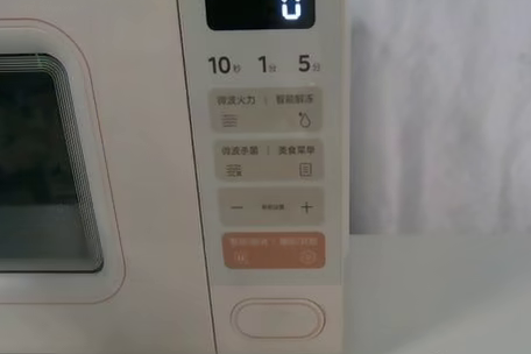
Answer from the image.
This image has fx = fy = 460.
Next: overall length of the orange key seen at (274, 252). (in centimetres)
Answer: 6 cm
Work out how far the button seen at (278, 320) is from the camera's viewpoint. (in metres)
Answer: 0.28 m
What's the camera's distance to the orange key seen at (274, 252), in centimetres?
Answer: 26 cm
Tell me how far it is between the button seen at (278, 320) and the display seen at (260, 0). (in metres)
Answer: 0.18 m
